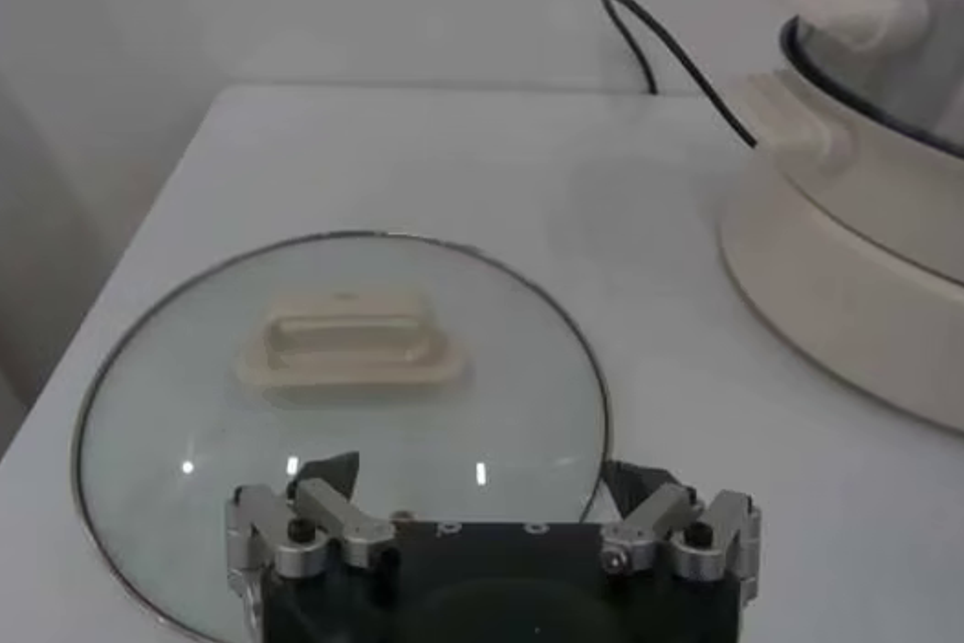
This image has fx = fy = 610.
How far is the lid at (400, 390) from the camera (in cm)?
33.4
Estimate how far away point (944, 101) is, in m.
0.281
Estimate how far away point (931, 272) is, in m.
0.309
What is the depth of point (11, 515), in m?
0.282
